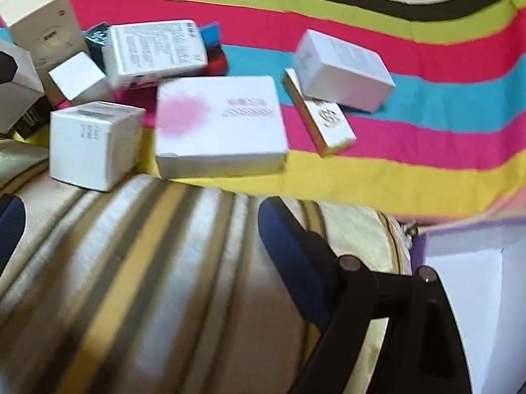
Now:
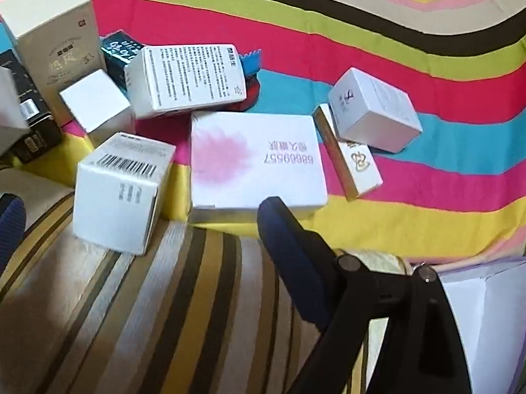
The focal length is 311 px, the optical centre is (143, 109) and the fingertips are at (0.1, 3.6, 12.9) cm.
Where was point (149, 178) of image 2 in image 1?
[105, 120]
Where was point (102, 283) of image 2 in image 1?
[68, 210]
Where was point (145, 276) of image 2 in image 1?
[106, 207]
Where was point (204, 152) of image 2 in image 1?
[168, 111]
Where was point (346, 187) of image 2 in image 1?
[317, 144]
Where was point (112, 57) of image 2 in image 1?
[95, 44]
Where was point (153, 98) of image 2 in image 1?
[119, 66]
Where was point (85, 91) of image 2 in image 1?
[68, 68]
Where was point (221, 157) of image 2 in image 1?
[183, 114]
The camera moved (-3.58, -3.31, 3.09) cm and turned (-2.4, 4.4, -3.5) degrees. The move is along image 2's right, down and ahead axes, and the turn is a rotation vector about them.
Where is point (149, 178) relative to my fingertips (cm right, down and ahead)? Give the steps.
Match in image 1: (105, 120)
Lens distortion: small
Corrected for the turn = (105, 120) rotated by (2.4, -4.4, 3.5) degrees = (80, 104)
Parallax in y = 104 - 178 = -74 px
Pixels from centre = 104 - 109 = -5 px
Depth = (focal length * move down - pixels from centre * move ahead) / parallax = (311 * (-3.31) - (-5) * 3.09) / (-74) = (-1029.41 - (-15.45)) / (-74) = -1013.96 / (-74) = 13.7 cm
Right of the camera = (x - centre x) * depth / focal length = (149 - 143) * 13.7 / 311 = 0.3 cm
Down from the camera = (y - centre y) * depth / focal length = (178 - 109) * 13.7 / 311 = 3.0 cm
From the fingertips = (right, down, depth) - fingertips = (0.3, 3.0, 13.7) - (0.1, 3.6, 12.9) = (0.2, -0.6, 0.8) cm
Between the fingers? maybe
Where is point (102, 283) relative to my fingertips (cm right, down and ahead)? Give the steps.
Match in image 1: (68, 210)
Lens distortion: too large to triangulate
Depth by eye: about 12.2 cm
Right of the camera: about -1.8 cm
Down from the camera: about 7.8 cm
From the fingertips = (right, down, depth) - fingertips = (-1.8, 7.8, 12.2) - (0.1, 3.6, 12.9) = (-1.9, 4.2, -0.7) cm
Between the fingers? no
